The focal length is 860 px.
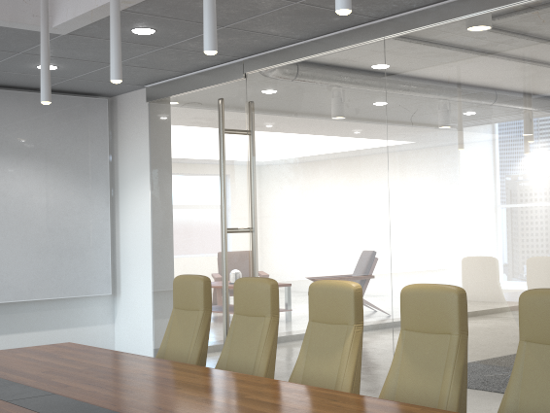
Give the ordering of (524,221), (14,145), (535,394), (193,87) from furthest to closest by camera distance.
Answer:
(14,145) > (193,87) > (524,221) > (535,394)

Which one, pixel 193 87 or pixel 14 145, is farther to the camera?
pixel 14 145

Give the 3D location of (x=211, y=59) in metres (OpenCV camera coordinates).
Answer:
(-0.65, -1.52, 8.95)

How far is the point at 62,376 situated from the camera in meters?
5.16

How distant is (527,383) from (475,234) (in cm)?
262

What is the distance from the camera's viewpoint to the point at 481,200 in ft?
21.4

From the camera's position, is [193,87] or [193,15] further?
[193,87]

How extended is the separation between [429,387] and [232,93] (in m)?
5.23

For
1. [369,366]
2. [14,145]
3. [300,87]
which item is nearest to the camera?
[369,366]

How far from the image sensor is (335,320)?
5196 millimetres

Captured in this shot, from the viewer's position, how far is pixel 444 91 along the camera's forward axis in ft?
22.4

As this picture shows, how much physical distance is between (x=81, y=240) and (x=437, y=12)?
573 cm

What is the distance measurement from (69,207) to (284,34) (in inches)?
163

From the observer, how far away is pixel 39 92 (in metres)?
10.7

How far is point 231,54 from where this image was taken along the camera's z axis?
872cm

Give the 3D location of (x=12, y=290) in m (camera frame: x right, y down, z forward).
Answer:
(-3.04, 0.97, 10.20)

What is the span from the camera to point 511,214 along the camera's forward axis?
20.7 ft

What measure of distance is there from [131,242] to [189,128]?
190 cm

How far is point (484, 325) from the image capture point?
6507 millimetres

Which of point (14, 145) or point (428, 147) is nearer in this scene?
point (428, 147)

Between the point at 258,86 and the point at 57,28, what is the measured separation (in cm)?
214

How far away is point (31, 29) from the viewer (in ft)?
24.6

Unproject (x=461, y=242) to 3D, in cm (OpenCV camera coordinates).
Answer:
(146, 28, 668)
